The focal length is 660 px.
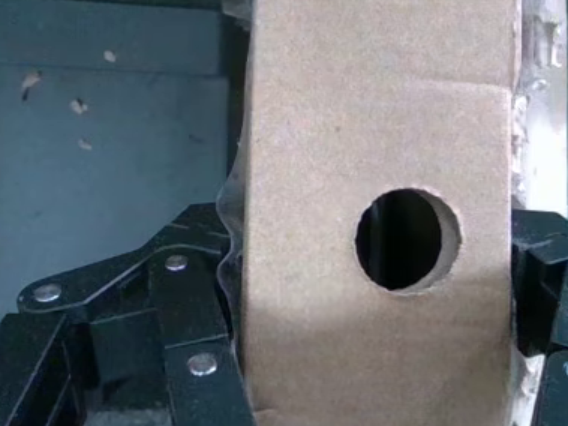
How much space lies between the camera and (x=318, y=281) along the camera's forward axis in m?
0.121

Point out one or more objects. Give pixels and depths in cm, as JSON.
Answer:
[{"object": "box", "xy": [384, 98], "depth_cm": 12.1}]

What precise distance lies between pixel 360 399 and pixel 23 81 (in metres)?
0.321

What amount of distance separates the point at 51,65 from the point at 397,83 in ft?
1.000

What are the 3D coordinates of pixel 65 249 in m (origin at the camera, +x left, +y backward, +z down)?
(0.127, -0.394, 0.021)

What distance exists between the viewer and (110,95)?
38.4 cm

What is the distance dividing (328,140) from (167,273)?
1.47 inches

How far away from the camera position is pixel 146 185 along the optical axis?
1.301 feet

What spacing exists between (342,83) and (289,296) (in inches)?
1.59

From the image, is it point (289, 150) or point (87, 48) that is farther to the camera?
point (87, 48)

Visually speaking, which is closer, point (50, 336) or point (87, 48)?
point (50, 336)

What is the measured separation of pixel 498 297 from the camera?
12.4 cm

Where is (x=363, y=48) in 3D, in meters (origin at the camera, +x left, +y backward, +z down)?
(-0.015, -0.120, -0.031)

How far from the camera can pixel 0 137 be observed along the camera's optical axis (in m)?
0.379

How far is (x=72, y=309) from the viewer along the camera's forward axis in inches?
4.24

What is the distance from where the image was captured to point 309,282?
121 millimetres

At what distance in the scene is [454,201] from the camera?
4.81 inches
